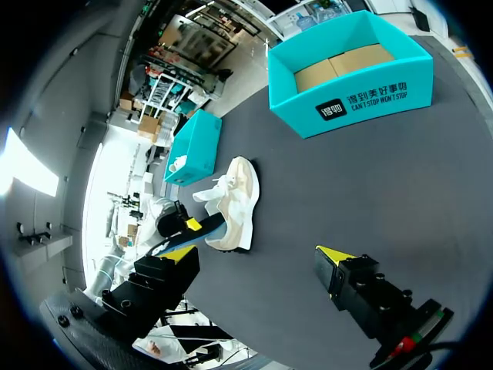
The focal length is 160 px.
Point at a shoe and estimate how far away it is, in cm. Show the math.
Pixel: (235, 194)
Endpoints: (221, 176), (242, 248)
Size in the image = sqrt((242 - 221)^2 + (248 - 176)^2) = 75 px
True size ≈ 21.3 cm
Distance = focal length * true size / size in the image = 160 * 21.3 / 75 = 45.4 cm
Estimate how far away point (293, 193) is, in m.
0.390
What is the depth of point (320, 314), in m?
0.259
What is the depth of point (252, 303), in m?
0.395
